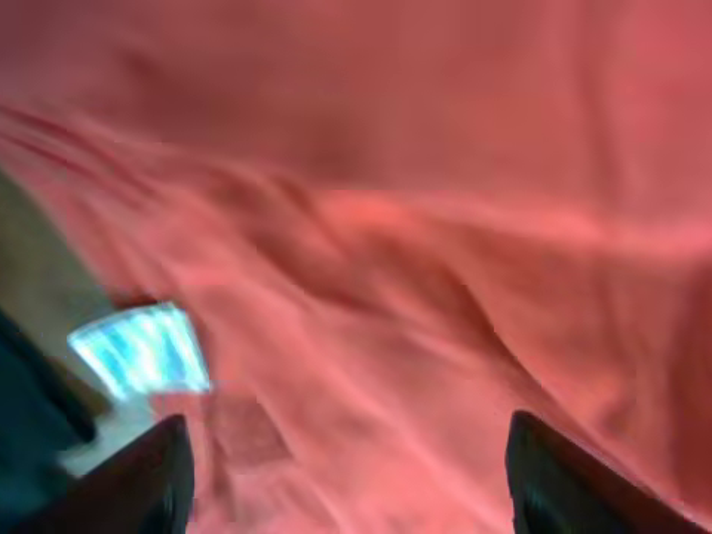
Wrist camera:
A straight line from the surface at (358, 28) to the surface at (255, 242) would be 68 mm long.
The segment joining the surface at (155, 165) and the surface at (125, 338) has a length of 65 mm.
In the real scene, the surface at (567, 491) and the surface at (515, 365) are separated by 96 mm, point to point.
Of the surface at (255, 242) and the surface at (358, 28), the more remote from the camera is the surface at (255, 242).
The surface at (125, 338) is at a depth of 167 mm.
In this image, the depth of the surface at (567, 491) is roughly 70 mm.
